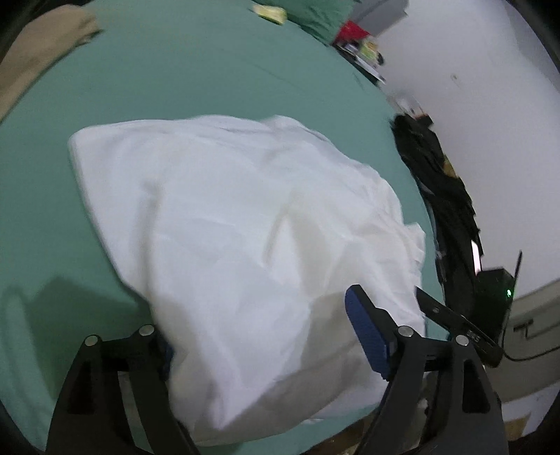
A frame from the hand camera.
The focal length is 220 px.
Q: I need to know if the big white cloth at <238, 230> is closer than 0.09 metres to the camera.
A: Nope
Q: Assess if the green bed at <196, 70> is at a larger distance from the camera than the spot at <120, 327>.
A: Yep
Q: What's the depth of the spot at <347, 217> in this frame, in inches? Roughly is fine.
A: It's about 6 inches away.
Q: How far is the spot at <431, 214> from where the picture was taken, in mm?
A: That's 503 millimetres.
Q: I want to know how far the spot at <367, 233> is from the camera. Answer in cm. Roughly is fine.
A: It's 17 centimetres away.
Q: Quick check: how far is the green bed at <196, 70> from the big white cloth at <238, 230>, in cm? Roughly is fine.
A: Close to 18 centimetres.
